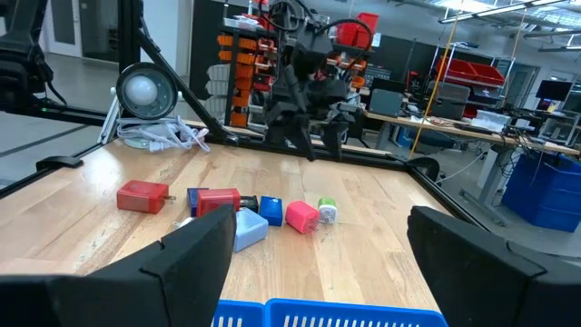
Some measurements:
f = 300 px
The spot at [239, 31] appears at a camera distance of 8.5 feet.
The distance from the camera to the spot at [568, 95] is 11.4 feet.
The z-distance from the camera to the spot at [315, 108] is 1.7 feet.
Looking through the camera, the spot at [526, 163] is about 8.8 feet away.
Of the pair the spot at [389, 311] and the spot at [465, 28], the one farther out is the spot at [465, 28].
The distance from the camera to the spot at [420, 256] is 0.3 feet.
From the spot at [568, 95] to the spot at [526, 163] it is 5.3 feet.
